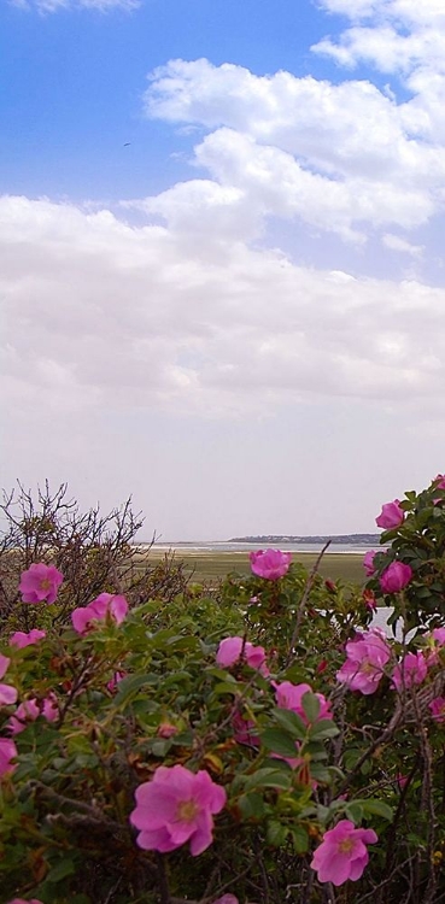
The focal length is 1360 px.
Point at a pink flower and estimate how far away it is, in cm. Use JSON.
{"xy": [176, 810], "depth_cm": 105.8}
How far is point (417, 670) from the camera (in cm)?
114.5
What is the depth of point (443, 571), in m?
1.24
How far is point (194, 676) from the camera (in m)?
1.12
